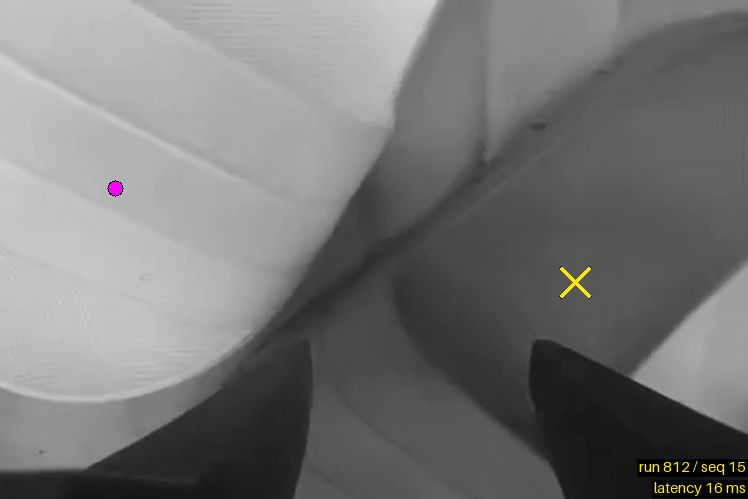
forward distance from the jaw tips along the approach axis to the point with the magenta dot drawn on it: 0.013 m
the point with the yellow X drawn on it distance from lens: 0.177 m
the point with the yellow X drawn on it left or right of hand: right
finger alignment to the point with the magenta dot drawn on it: left: 0.067 m and up: 0.033 m
